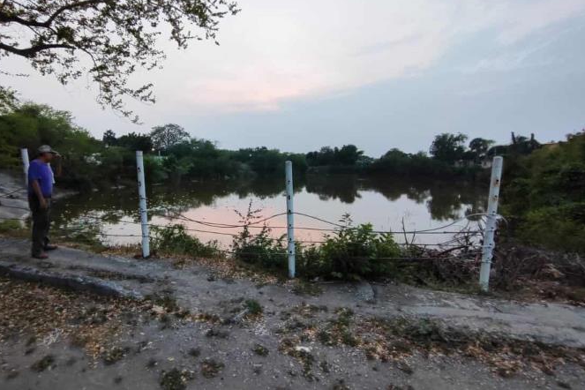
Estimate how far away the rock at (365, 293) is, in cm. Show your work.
Edge pixels: (366, 281), (366, 302)
Real size ~ 23.6 cm
Size in the image = 302 - 281 = 21 px
Focal length ~ 340 px
Distance from the camera = focal length * real size / size in the image = 340 * 23.6 / 21 = 382.1 cm
